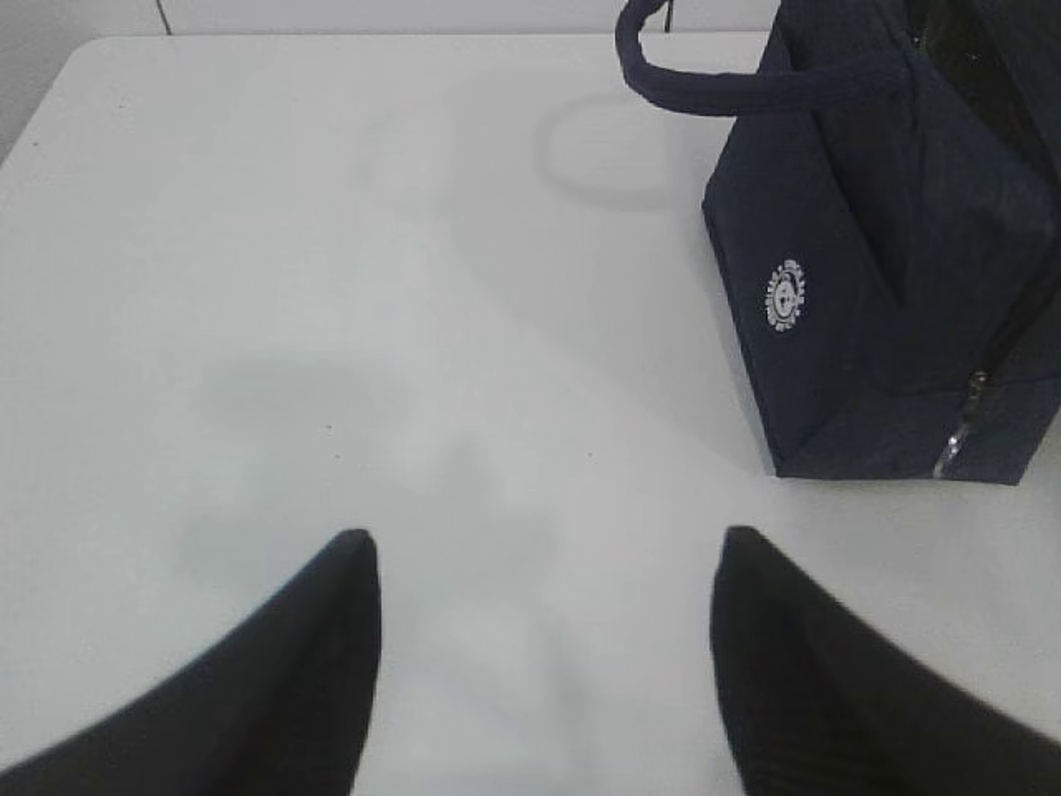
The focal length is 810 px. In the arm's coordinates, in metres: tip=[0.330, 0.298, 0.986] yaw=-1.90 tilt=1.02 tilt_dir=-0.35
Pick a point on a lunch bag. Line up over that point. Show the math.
Lunch bag: pixel (904, 266)
Going straight down, the gripper lands: below the picture
Error right in the picture ≈ 0.144 m
Error up in the picture ≈ 0.176 m
Picture right, in the arm's axes = (cos(yaw), sin(yaw)) = (cos(-1.90), sin(-1.90)) = (-0.323, -0.946)
Picture up, in the arm's axes = (-sin(yaw), cos(yaw)) = (0.946, -0.323)
Move = error right × picture right + error up × picture up = 0.144 × (-0.323, -0.946) + 0.176 × (0.946, -0.323) = (0.120, -0.193) m
Goal = tip + move = (0.330, 0.298) + (0.120, -0.193) = (0.450, 0.105) m
Length of the move = √(0.120² + (-0.193)²) = 0.227 m
Lined up before moving (within 0.02 m)? 0.227 ≥ 0.02, so no
